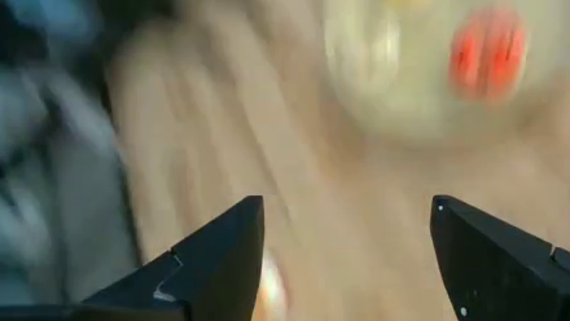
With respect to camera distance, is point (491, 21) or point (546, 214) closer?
point (546, 214)

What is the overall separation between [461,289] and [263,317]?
280 millimetres

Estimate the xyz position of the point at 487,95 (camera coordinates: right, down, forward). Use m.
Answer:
(0.126, -0.041, 0.252)

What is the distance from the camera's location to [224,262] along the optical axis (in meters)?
0.07

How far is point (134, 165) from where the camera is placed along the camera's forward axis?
514 millimetres

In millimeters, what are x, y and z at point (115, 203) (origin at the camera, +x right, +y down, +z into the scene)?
(-196, 50, 510)

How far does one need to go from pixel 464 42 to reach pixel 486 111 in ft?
0.16

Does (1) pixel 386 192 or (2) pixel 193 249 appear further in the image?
(1) pixel 386 192

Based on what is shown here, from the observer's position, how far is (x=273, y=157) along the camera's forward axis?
0.38 metres

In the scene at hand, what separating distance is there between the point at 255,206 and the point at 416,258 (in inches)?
8.14

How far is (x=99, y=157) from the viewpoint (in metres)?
0.55

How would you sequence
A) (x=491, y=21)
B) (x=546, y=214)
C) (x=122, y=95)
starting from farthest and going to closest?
(x=122, y=95), (x=491, y=21), (x=546, y=214)

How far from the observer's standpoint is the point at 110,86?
22.84 inches

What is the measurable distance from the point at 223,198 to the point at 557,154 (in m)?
0.28

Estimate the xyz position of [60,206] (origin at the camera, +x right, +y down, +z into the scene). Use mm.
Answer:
(-299, 61, 589)

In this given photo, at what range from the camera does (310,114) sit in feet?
1.18

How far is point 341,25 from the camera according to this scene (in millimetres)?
336

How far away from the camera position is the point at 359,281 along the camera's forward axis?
0.981 feet

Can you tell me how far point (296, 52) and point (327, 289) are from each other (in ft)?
0.68

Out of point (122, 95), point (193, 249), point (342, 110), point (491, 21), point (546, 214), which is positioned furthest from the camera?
point (122, 95)

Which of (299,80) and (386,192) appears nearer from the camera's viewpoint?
(386,192)

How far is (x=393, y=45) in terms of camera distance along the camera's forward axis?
1.016ft
